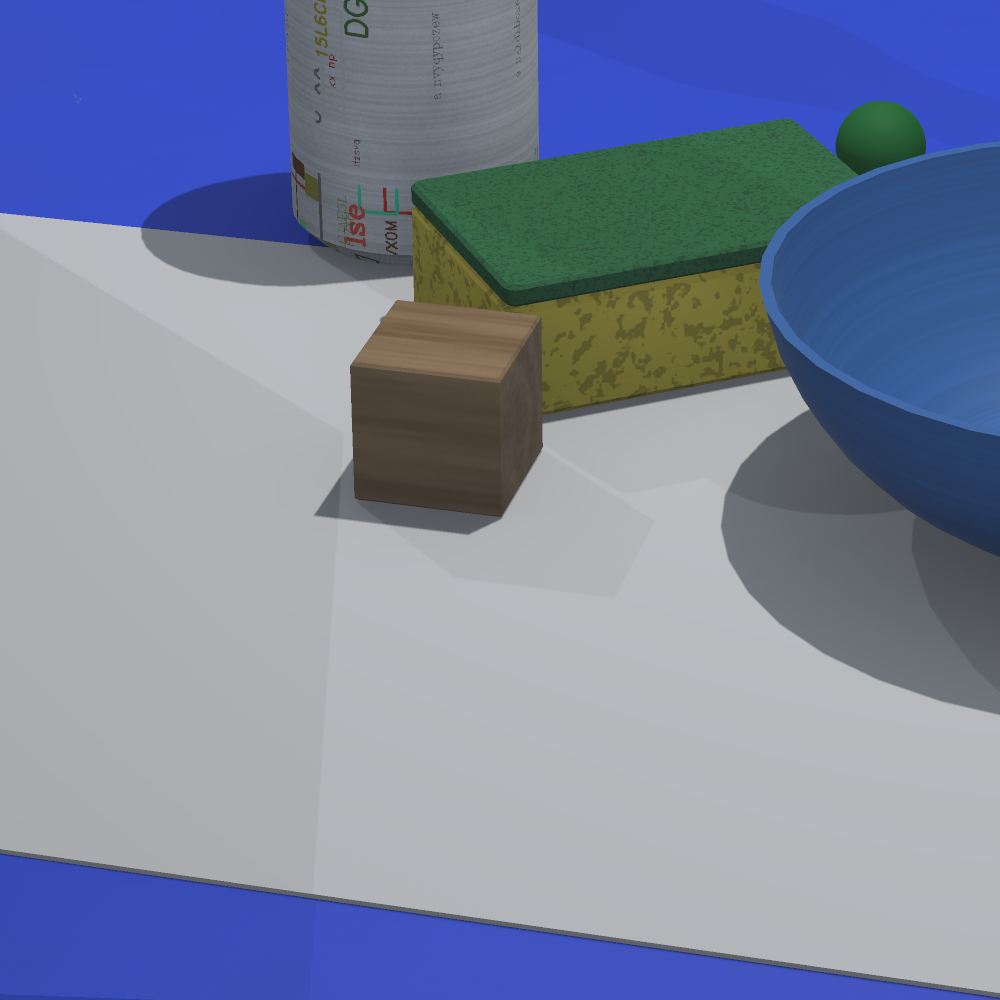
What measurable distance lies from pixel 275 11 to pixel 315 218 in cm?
19.2

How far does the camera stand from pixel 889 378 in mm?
1064

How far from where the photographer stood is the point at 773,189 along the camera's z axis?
1119mm

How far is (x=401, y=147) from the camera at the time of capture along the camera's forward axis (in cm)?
114.9

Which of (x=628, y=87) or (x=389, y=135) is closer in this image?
(x=389, y=135)

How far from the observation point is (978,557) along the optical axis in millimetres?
1019

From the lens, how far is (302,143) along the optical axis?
1168 mm

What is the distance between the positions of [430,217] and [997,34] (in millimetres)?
281

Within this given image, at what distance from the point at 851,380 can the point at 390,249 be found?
0.227 metres

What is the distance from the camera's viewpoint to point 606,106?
1.275 meters

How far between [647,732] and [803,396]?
105 mm

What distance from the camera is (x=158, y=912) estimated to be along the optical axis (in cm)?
88.9

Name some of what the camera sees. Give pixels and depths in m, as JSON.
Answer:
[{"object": "cube", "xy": [447, 407], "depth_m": 1.030}]

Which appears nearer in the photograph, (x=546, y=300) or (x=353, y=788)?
(x=353, y=788)

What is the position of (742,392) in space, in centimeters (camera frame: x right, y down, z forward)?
(6.4, -2.8, 110.0)

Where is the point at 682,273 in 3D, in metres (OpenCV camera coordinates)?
(0.047, -0.059, 1.084)

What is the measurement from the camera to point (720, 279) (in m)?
1.089

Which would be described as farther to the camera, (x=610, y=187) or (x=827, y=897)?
(x=610, y=187)
